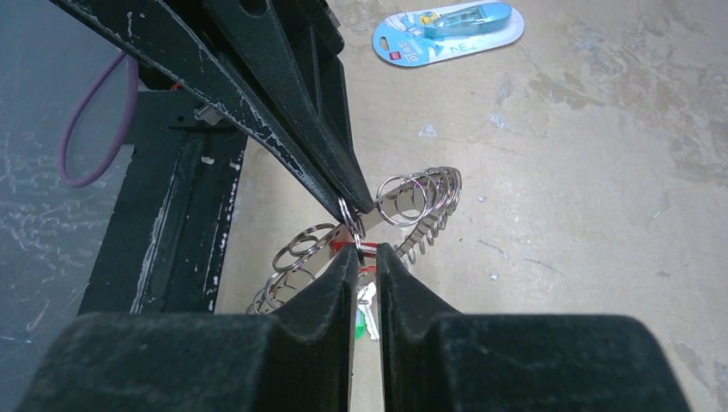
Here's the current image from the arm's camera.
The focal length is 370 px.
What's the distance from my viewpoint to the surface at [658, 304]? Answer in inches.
The camera is 11.5 in from the surface at [658, 304].

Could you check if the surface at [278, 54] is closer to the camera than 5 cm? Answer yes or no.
no

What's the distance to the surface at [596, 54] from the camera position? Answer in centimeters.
I'd estimate 39.1 cm.

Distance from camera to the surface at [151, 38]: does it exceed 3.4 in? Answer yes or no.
yes

